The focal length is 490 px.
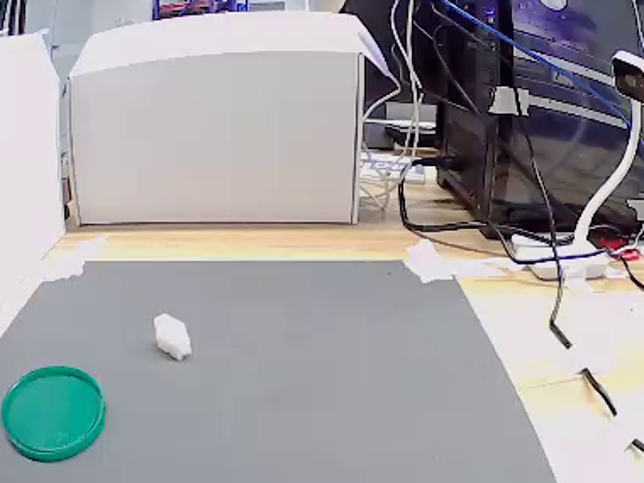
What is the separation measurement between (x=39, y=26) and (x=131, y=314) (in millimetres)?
4305

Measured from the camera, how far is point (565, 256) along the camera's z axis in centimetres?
42.5

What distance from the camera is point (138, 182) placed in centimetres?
50.5

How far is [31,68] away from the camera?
14.61 inches

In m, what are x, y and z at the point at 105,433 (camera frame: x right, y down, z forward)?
(-0.125, 0.110, 0.230)

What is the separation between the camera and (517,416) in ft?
0.817

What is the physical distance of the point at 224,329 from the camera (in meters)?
0.337

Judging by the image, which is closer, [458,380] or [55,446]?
[55,446]

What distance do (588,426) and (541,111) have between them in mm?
345

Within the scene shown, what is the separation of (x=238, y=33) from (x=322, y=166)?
0.589 ft

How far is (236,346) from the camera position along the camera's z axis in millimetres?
320

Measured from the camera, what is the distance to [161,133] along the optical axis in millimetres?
480

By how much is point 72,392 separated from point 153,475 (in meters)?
0.092

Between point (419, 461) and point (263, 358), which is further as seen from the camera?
point (263, 358)

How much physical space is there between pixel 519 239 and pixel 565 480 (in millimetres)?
316

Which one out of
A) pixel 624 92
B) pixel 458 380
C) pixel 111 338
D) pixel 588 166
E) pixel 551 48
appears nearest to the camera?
pixel 458 380

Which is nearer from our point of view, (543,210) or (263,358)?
(263,358)

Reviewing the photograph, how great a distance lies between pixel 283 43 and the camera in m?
0.453

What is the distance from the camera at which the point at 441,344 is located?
322 mm

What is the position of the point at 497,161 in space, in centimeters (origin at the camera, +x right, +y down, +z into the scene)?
(18.5, -8.6, 47.1)

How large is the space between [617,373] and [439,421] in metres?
0.156

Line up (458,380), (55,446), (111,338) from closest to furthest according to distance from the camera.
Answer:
(55,446), (458,380), (111,338)

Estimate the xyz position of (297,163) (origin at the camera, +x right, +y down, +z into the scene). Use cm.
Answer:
(-2.5, -8.1, 50.0)
